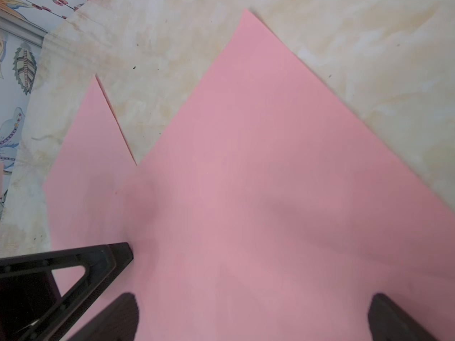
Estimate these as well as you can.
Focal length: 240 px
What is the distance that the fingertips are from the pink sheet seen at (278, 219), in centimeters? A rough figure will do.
4
